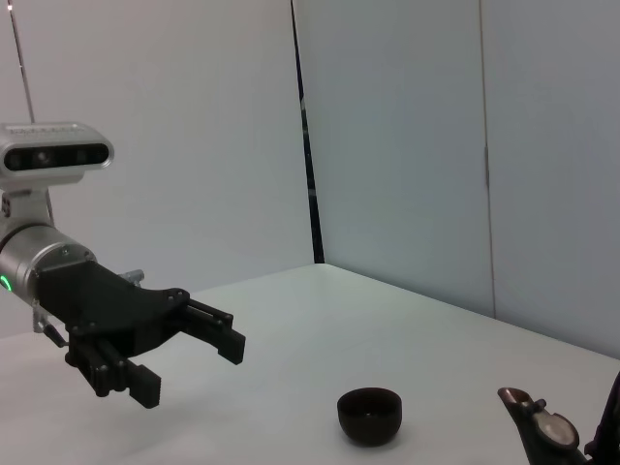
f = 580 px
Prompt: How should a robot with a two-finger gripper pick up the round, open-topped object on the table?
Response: Pinch its rim gently and keep it upright

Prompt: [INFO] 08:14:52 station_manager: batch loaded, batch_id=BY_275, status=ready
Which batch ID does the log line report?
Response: BY_275

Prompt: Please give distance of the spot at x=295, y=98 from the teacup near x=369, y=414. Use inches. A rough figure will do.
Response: approx 24 inches

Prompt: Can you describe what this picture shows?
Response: A robot arm with a black two-fingered gripper and a camera mounted on it reaches over a white table with a small dark bowl, with pale panels behind and part of another dark gripper at the lower right.

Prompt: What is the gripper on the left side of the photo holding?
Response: Nothing, it's empty

